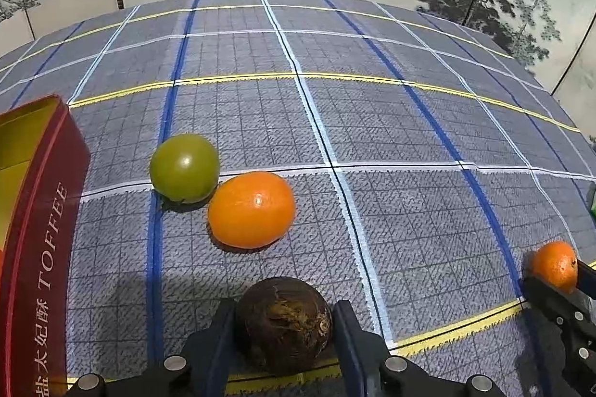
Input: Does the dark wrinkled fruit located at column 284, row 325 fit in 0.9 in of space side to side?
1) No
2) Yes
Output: 1
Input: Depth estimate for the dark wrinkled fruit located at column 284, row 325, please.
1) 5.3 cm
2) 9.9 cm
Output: 2
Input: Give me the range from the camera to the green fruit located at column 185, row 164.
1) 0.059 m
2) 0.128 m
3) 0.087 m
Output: 2
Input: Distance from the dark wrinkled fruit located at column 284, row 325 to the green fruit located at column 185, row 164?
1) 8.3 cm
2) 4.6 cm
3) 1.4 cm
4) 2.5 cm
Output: 1
